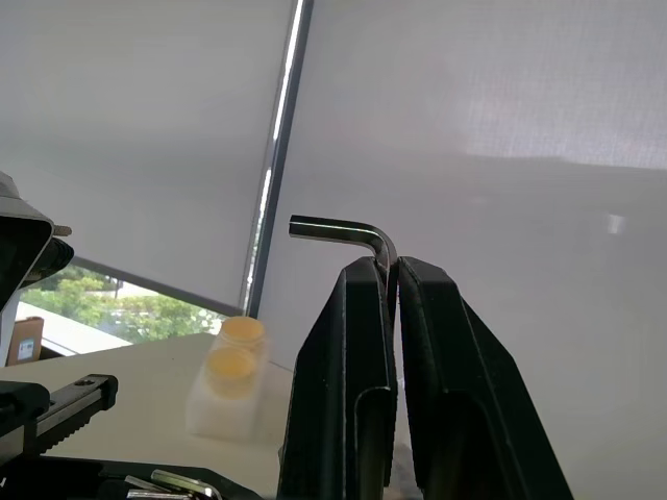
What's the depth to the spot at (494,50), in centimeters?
About 60.4 centimeters.

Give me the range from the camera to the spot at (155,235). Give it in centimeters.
About 92.2 centimeters.

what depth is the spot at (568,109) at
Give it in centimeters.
About 56.2 centimeters.

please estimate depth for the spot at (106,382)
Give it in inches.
About 7.4 inches.

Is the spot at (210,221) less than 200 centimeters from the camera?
Yes.

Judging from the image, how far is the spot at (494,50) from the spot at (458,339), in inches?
About 26.0 inches.

